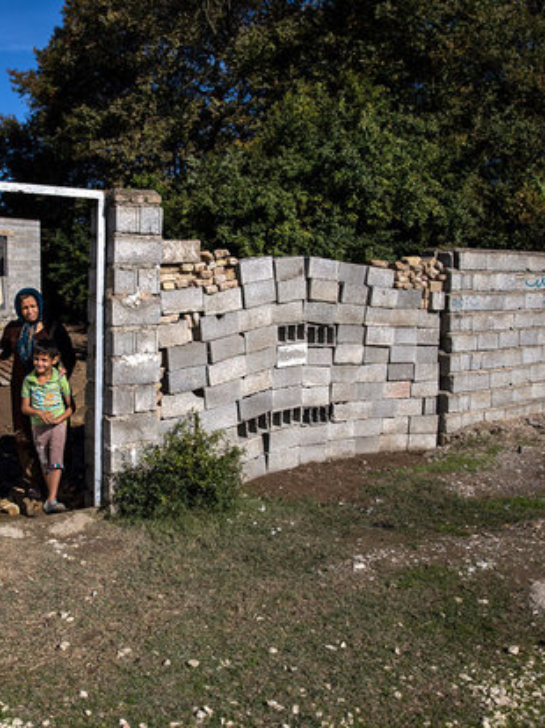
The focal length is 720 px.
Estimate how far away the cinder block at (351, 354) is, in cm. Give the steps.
Endpoints: (334, 354), (363, 354)
Physical span ≈ 32.4 cm
Span in the image = 363 − 334 = 29 px
Distance = focal length × physical span / span in the image = 720 × 32.4 / 29 = 804.4 cm
